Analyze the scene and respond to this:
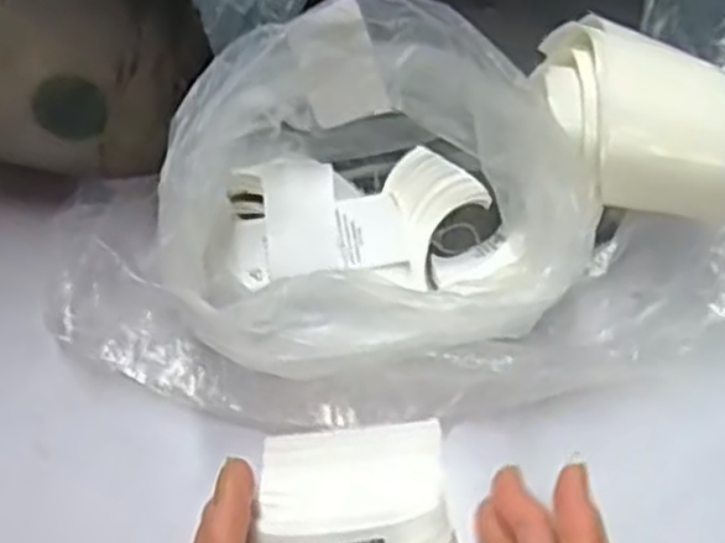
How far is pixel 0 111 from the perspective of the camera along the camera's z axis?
1.232 ft

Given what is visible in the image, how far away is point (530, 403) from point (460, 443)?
35 millimetres

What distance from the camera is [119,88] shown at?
36.4 cm

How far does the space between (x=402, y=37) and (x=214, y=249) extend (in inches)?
4.96

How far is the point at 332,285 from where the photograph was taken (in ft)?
1.126

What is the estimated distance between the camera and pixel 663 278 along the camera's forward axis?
407 mm

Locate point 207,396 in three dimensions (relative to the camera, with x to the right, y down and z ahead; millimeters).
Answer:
(-66, 54, 395)

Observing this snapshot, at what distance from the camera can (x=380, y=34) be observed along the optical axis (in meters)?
0.346

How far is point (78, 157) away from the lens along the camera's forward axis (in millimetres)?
385

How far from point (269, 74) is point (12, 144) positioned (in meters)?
0.122

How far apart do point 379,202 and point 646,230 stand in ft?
0.401

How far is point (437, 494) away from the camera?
375 mm

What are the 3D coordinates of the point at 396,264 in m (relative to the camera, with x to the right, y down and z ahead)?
(0.015, -0.003, 0.390)

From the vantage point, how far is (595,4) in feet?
1.356

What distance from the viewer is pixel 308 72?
350 millimetres

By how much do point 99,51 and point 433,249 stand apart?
16.6 centimetres

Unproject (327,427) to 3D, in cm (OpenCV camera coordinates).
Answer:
(-1.5, 6.6, 39.0)

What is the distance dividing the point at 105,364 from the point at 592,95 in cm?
23.4
